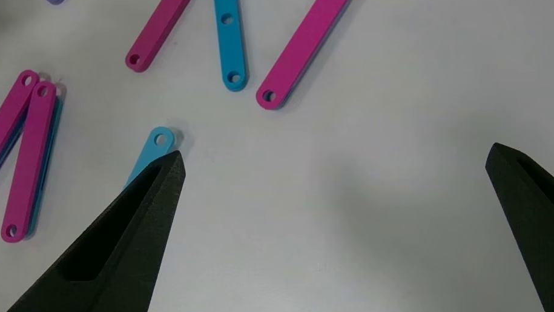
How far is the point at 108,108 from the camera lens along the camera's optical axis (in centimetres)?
32.9

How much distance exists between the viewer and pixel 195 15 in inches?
13.05

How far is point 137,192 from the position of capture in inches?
4.01

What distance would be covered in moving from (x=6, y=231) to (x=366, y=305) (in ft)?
0.887

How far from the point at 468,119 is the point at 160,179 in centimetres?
22.3

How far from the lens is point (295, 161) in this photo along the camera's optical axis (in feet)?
0.919

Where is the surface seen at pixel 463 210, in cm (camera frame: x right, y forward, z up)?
(12.1, 24.5, -3.5)

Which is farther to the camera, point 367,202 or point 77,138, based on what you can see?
point 77,138

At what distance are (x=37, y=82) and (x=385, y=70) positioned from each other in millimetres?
279

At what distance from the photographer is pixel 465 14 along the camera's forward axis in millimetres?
278

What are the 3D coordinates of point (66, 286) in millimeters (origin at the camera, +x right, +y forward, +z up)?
(-39, 75, -24)

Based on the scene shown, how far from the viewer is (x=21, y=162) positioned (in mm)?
321

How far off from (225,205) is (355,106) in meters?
0.116

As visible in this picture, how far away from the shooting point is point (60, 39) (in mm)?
358

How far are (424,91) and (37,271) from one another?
317mm

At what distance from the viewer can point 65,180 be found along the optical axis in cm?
32.1

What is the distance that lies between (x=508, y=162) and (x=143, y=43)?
293 millimetres

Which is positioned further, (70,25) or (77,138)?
(70,25)

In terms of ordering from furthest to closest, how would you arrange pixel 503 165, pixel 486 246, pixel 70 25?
pixel 70 25
pixel 486 246
pixel 503 165

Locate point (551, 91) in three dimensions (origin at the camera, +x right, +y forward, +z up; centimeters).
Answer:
(18.3, 25.1, 4.3)

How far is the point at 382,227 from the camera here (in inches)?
9.99

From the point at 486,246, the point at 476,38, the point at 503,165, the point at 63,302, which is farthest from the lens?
the point at 476,38

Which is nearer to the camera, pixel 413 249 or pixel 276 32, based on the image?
pixel 413 249
